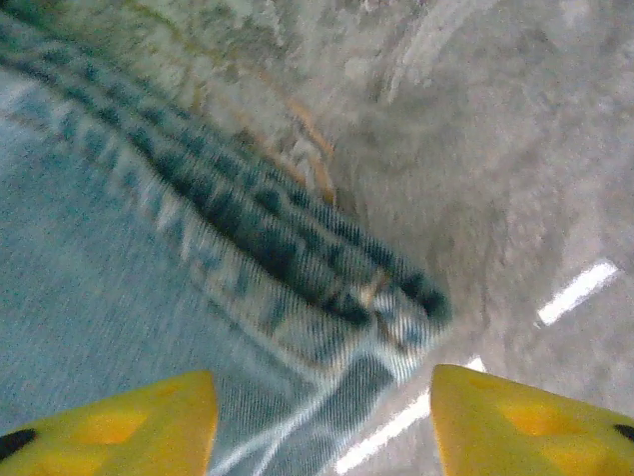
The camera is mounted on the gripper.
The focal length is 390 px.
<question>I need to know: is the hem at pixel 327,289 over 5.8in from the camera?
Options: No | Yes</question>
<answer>No</answer>
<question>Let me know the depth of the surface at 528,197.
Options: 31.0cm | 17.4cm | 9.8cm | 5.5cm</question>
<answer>9.8cm</answer>
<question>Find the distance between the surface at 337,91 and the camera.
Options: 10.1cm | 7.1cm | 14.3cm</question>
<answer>10.1cm</answer>
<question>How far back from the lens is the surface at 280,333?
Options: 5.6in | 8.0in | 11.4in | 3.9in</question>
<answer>3.9in</answer>
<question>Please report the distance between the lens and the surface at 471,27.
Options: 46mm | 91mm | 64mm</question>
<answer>91mm</answer>
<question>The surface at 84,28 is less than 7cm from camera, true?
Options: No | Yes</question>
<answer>No</answer>
